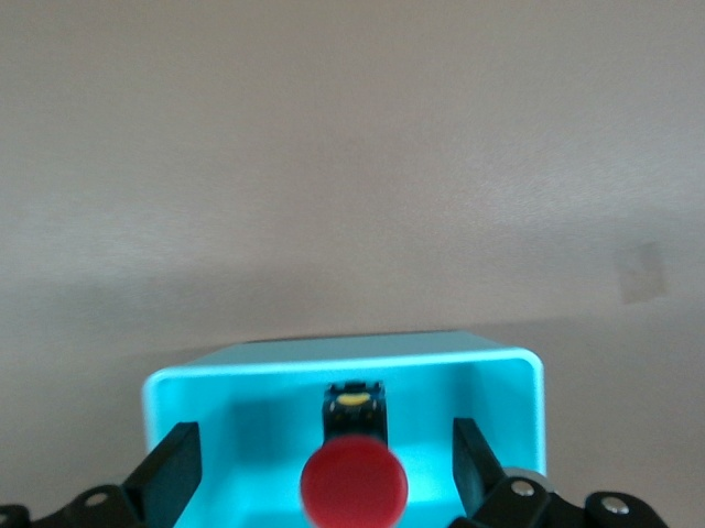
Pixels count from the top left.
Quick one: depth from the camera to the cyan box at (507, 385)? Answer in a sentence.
The distance from the camera to the cyan box at (507, 385) is 17.4 centimeters.
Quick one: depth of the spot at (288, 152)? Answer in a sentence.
The distance from the camera to the spot at (288, 152) is 21.3 centimeters.
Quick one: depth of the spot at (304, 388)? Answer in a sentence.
The distance from the camera to the spot at (304, 388) is 21.8 centimeters.
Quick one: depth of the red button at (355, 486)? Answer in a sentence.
The distance from the camera to the red button at (355, 486) is 14.1 centimeters.
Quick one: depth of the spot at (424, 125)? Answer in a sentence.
The distance from the camera to the spot at (424, 125) is 21.3 centimeters.
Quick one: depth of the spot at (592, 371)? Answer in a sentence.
The distance from the camera to the spot at (592, 371) is 21.9 centimeters.
